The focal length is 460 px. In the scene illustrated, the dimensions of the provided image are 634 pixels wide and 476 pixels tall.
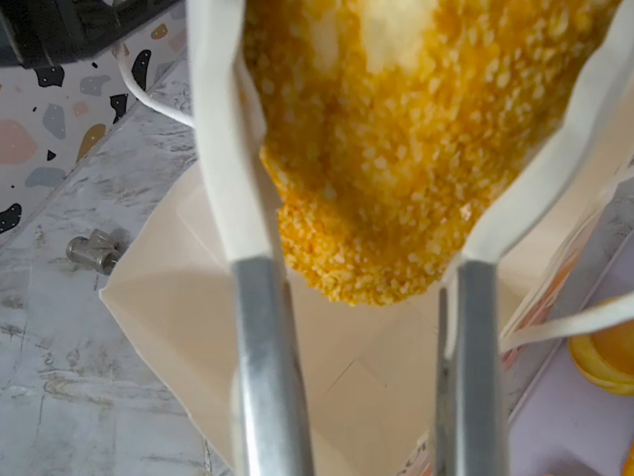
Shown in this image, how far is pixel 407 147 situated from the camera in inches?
3.43

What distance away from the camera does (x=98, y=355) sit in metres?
0.476

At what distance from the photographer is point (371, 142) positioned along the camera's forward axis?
0.089 meters

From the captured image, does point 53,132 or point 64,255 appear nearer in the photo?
point 64,255

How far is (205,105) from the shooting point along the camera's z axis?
7.2cm

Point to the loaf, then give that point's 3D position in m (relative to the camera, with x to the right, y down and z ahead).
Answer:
(419,92), at (0.019, -0.024, 0.082)

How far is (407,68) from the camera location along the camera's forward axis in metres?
0.082

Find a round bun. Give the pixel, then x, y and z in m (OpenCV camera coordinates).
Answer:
(628, 352), at (0.229, 0.078, 0.301)

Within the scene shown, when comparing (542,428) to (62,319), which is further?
(62,319)

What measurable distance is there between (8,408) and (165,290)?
39.6cm

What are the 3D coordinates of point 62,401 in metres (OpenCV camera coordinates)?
(-0.233, 0.146, 0.463)

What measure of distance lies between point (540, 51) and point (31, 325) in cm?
55.5

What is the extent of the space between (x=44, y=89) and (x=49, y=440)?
1.257 ft

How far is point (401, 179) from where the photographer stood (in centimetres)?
9.0

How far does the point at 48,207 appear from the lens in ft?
1.926

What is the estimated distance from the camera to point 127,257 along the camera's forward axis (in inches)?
6.72

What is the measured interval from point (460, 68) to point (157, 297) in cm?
13.7

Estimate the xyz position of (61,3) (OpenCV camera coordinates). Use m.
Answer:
(-0.085, -0.074, 0.182)

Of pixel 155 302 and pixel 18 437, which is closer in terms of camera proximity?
pixel 155 302
